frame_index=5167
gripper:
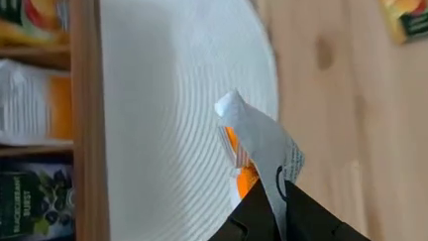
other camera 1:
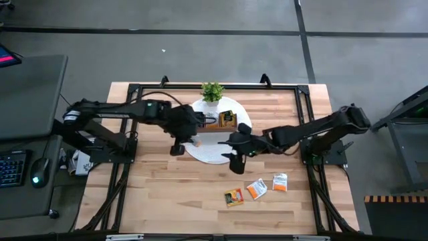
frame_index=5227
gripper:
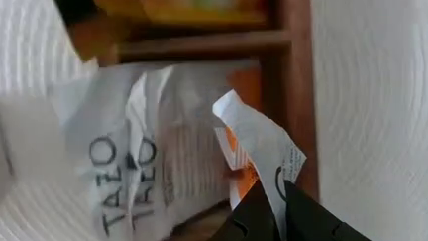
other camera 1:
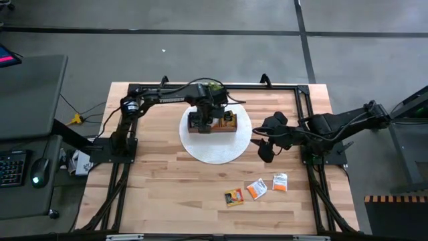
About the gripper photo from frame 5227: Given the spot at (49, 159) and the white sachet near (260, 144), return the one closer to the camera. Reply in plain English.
Of the spot at (49, 159) and the white sachet near (260, 144), the shallower in depth is the white sachet near (260, 144).
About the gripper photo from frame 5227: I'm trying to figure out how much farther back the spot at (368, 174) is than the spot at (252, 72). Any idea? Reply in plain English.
Seen from the camera, the spot at (368, 174) lies further off than the spot at (252, 72) by about 3.4 cm.
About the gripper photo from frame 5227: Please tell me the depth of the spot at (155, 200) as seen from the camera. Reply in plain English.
The spot at (155, 200) appears at a camera distance of 11.6 cm.
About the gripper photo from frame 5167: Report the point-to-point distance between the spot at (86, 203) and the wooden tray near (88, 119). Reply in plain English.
The actual distance between the spot at (86, 203) and the wooden tray near (88, 119) is close to 6.6 cm.
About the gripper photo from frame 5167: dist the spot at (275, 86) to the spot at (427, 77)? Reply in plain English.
The distance of the spot at (275, 86) from the spot at (427, 77) is about 16.4 cm.
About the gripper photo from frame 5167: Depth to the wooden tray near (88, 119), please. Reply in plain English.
The wooden tray near (88, 119) appears at a camera distance of 26.6 cm.
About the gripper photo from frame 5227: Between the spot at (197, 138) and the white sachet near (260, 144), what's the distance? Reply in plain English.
The 3D distance between the spot at (197, 138) and the white sachet near (260, 144) comes to 3.6 cm.
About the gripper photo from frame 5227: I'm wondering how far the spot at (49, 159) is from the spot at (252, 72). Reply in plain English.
A straight line from the spot at (252, 72) to the spot at (49, 159) would be 11.8 cm long.
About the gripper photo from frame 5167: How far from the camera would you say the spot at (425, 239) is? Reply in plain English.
The spot at (425, 239) has a depth from the camera of 28.1 cm.
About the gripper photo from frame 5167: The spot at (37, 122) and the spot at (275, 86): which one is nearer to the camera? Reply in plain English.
The nearer to the camera, of the spot at (37, 122) and the spot at (275, 86), is the spot at (37, 122).
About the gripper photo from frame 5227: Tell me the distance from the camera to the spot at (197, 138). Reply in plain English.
The depth of the spot at (197, 138) is 13.0 cm.
